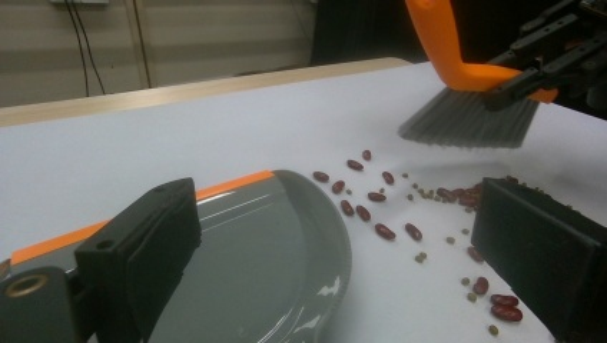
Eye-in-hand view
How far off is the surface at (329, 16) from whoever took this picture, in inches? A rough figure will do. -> Depth: 57 in.
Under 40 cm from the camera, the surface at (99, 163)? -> yes
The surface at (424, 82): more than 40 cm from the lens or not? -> yes
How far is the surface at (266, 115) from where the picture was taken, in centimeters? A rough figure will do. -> Roughly 36 cm from the viewpoint.
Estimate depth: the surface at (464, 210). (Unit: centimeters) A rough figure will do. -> Around 26 cm.
